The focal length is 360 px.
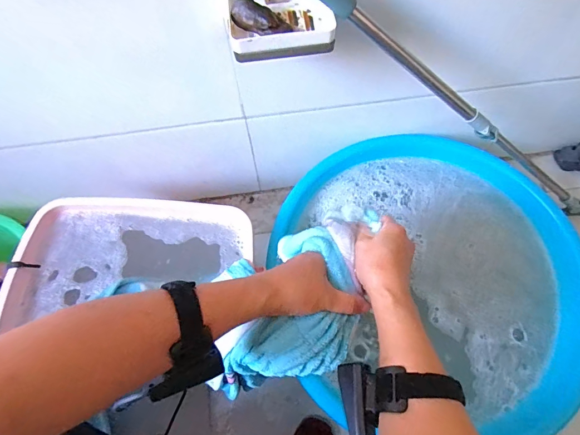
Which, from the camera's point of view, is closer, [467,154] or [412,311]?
[412,311]

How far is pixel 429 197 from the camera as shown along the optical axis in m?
0.774

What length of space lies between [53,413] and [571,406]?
2.343 feet

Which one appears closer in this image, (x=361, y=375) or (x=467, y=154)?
(x=361, y=375)

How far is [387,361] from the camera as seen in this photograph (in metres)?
0.324

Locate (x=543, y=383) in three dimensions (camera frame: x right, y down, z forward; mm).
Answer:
(451, 295, 627)

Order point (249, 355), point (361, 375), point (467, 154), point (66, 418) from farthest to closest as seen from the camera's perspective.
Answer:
1. point (467, 154)
2. point (249, 355)
3. point (361, 375)
4. point (66, 418)

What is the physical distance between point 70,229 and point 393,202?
64.6 centimetres

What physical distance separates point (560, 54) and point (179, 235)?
2.717ft

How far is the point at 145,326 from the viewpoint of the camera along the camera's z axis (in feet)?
0.916

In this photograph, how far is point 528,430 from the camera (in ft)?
1.852

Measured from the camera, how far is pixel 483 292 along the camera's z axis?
2.298 ft

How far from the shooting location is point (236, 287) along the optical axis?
13.28 inches

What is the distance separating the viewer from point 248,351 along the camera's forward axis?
40.6 cm

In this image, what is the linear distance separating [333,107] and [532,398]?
0.636 m

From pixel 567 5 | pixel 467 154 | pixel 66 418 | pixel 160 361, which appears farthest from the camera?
pixel 467 154

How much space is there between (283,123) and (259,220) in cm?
27.4

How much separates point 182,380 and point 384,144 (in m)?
0.656

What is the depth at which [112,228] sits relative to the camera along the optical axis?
2.290 ft

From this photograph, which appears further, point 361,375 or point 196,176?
point 196,176

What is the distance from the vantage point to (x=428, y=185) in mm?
785

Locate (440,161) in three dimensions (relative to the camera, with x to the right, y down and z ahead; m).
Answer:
(0.347, -0.130, 0.811)

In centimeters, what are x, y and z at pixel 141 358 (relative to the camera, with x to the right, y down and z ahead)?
(-11.1, 10.6, 27.9)
